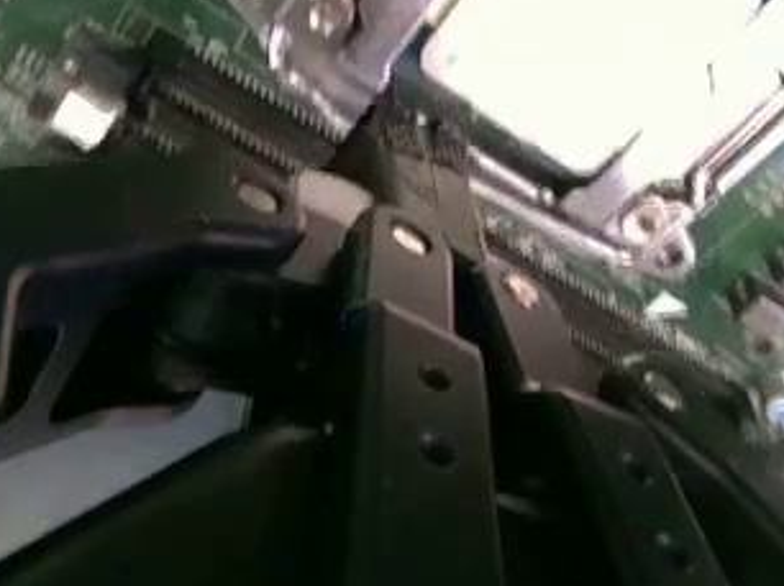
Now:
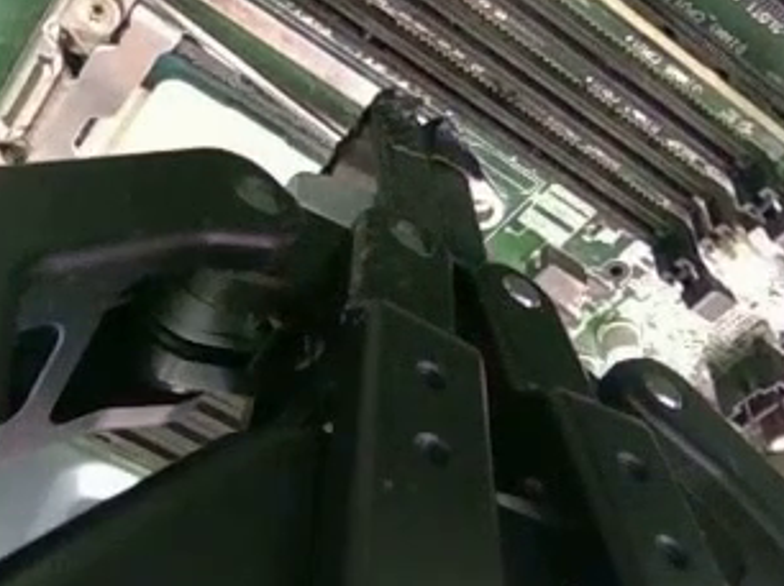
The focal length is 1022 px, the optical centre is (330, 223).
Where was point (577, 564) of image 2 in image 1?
on the gripper
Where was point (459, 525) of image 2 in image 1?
on the gripper
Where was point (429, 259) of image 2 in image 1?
on the gripper
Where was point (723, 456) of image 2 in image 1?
on the gripper
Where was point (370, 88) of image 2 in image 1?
out of view
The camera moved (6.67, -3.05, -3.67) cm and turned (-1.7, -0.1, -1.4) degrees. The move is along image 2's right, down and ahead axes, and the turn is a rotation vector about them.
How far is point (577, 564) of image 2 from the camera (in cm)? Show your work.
Match in image 1: it moves with the camera, so can't triangulate
Depth by eye ≈ 8.3 cm
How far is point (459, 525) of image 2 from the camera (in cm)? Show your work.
Match in image 1: it moves with the camera, so can't triangulate
Depth by eye ≈ 7.5 cm
